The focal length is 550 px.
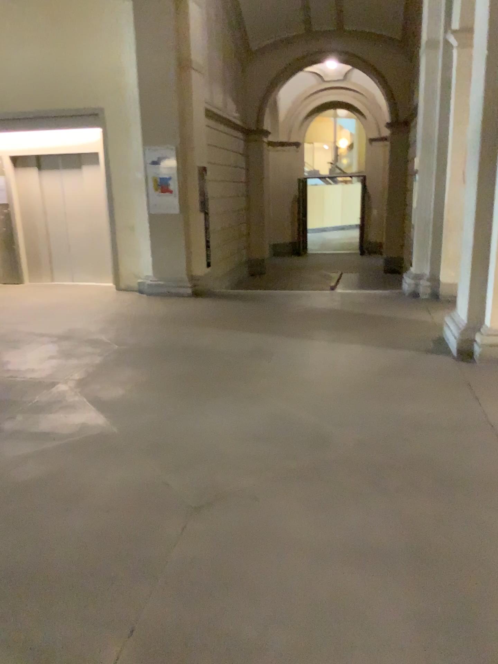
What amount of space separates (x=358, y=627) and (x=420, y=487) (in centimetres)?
103

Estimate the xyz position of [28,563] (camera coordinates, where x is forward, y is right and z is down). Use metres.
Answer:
(2.28, -0.91, 0.99)

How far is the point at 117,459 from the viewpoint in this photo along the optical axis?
314 centimetres

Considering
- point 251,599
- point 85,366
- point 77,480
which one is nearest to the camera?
point 251,599

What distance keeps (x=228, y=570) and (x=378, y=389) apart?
223cm

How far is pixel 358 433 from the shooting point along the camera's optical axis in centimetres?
339

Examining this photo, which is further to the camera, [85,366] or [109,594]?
[85,366]

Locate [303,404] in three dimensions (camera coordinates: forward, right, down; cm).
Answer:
(387, 39, 56)

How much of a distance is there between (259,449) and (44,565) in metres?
1.35

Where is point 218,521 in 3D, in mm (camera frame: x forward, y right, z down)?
(2535, -139, 910)

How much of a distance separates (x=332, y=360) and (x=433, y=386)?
37.2 inches

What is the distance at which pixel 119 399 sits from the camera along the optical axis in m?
4.03

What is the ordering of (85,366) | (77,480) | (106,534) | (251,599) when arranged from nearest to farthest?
(251,599) → (106,534) → (77,480) → (85,366)

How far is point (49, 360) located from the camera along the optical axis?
4949mm

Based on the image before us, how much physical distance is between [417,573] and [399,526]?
0.31m

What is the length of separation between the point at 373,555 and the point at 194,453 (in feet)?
4.07

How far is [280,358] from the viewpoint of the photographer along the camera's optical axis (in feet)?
16.1

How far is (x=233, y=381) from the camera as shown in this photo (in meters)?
4.36

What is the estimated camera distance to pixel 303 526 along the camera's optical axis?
97.8 inches

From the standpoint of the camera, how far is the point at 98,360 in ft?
16.1

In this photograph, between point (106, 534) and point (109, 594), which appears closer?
point (109, 594)

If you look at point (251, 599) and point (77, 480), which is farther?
point (77, 480)

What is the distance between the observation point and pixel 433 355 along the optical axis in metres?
4.87
